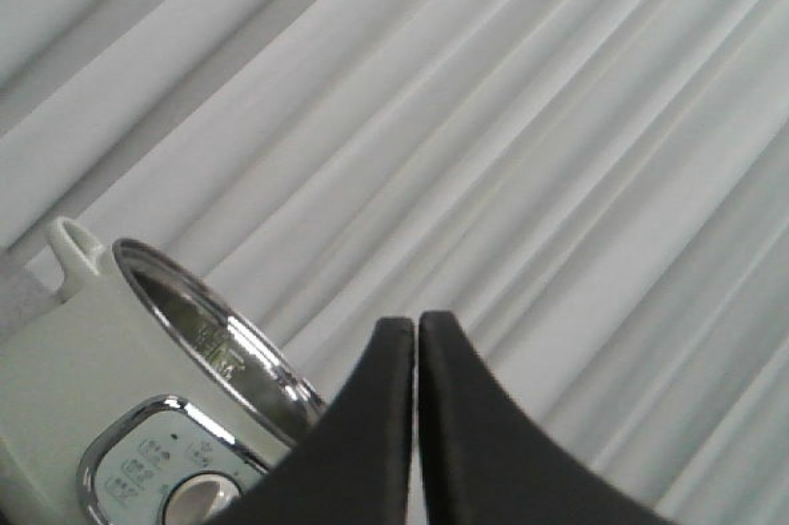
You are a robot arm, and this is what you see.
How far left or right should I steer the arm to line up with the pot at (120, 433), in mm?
About 149 millimetres left.
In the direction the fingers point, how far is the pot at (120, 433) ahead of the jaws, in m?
Approximately 0.176 metres.
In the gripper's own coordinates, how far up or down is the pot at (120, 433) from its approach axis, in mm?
The gripper should go 171 millimetres down.
